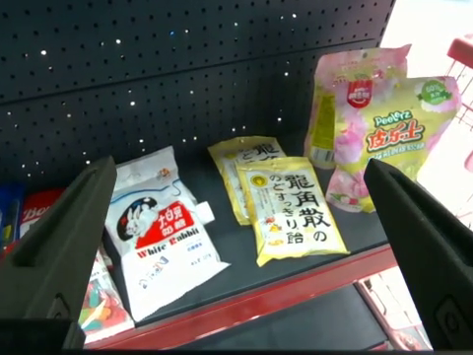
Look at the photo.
Input: What's the white candy bag's width?
(A) 6.9 cm
(B) 37.1 cm
(C) 21.1 cm
(D) 12.0 cm
Output: D
Input: Looking at this picture, how long is the white candy bag?
(A) 13.3 cm
(B) 21.6 cm
Output: B
Input: I'd like the distance from the camera to the white candy bag.
(A) 71.4 cm
(B) 117.3 cm
(C) 26.4 cm
(D) 43.4 cm
Output: D
